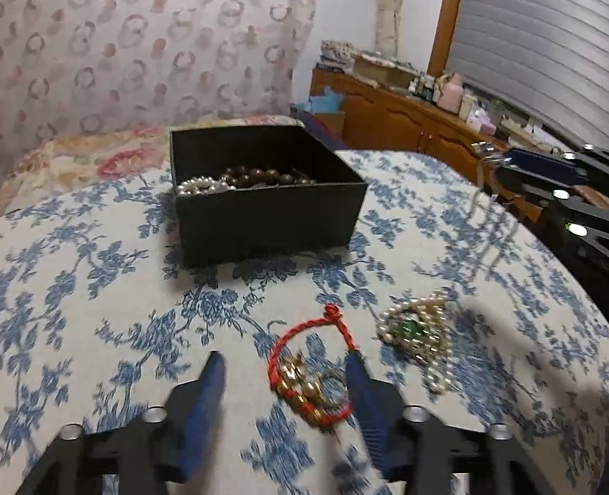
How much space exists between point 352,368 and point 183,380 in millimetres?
86

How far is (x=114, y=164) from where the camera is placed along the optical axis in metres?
0.88

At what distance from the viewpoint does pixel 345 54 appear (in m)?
1.80

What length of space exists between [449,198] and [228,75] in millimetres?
1914

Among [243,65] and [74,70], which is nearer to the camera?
[74,70]

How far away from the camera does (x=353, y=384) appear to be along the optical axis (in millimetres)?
101

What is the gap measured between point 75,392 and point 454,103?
1.86 metres

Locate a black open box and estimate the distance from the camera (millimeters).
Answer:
[267, 206], 180 millimeters

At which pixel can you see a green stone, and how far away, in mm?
(410, 328), 176 mm

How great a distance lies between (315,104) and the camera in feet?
5.79

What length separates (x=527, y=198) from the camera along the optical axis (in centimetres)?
14.5

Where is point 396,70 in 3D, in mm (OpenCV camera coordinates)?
(557, -1076, 1502)

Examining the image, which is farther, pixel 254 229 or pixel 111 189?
pixel 111 189

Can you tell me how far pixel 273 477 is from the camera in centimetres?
10.2

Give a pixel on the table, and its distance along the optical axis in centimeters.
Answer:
[93,317], 14.5 centimeters

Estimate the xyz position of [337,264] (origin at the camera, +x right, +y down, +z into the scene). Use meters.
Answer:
(0.024, 0.012, 0.218)

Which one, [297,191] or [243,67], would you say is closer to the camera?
[297,191]

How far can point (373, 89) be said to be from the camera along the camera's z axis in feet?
5.22

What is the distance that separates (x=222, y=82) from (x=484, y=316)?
81.97 inches

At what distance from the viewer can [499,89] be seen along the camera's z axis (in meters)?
1.32
